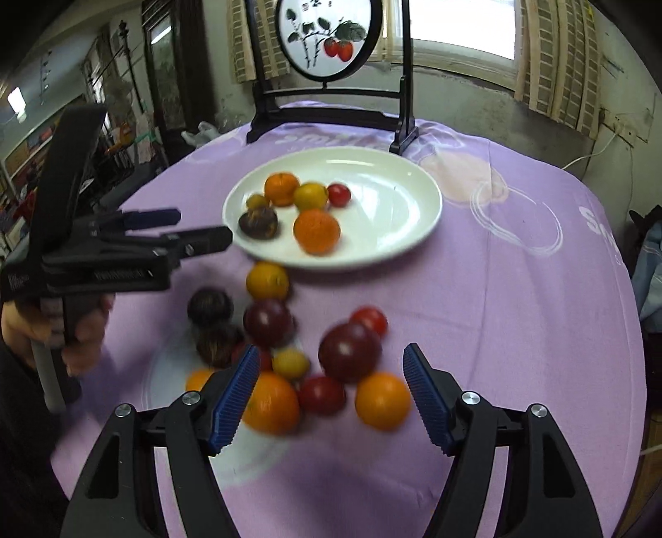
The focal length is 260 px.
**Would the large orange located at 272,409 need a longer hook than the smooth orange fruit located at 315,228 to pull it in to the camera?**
no

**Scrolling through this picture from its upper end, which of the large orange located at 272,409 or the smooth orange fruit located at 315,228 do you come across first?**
the smooth orange fruit

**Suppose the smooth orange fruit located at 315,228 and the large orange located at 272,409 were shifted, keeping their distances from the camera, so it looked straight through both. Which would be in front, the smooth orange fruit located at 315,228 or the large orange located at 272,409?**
the large orange

